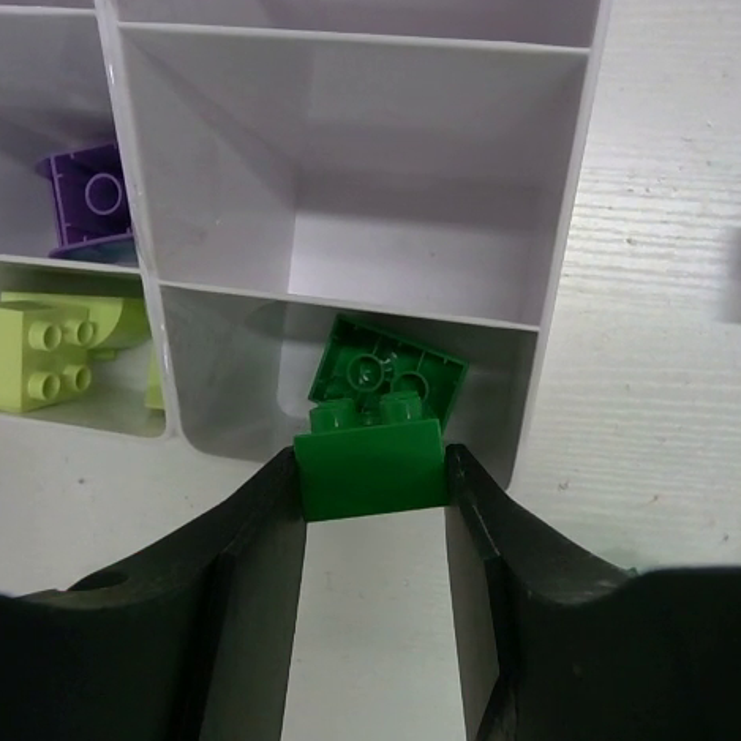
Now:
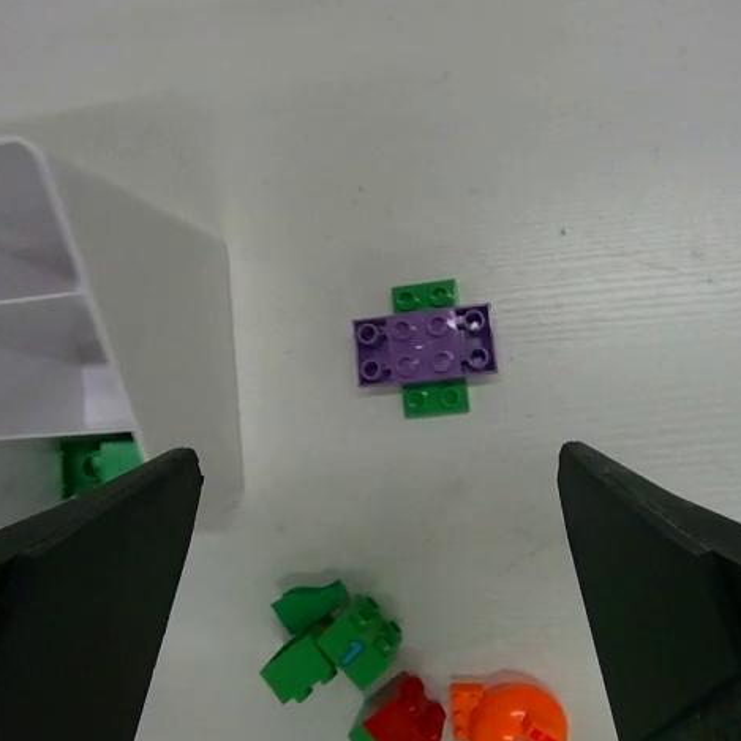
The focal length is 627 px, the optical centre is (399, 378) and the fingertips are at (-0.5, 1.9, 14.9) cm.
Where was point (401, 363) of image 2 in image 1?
out of view
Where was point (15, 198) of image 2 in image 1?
out of view
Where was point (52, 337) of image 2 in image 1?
[281, 158]
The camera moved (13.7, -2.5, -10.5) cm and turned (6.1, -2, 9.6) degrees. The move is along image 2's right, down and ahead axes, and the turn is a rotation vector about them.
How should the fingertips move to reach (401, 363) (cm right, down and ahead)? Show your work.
In image 1: out of view, so can't triangulate
Depth: about 28.2 cm
Right of the camera = (x - centre x) * depth / focal length = (401 - 399) * 28.2 / 627 = 0.1 cm
Down from the camera = (y - centre y) * depth / focal length = (363 - 378) * 28.2 / 627 = -0.7 cm
From the fingertips = (right, down, depth) - fingertips = (0.1, -0.7, 28.2) - (-0.5, 1.9, 14.9) = (0.6, -2.6, 13.3) cm
If I closed now, would that point be between the fingertips? no
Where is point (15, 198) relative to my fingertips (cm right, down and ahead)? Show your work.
In image 1: out of view, so can't triangulate
Depth: about 23.7 cm
Right of the camera: about -14.8 cm
Down from the camera: about -6.9 cm
From the fingertips = (right, down, depth) - fingertips = (-14.8, -6.9, 23.7) - (-0.5, 1.9, 14.9) = (-14.3, -8.8, 8.8) cm
If I closed now, would that point be between the fingertips? no
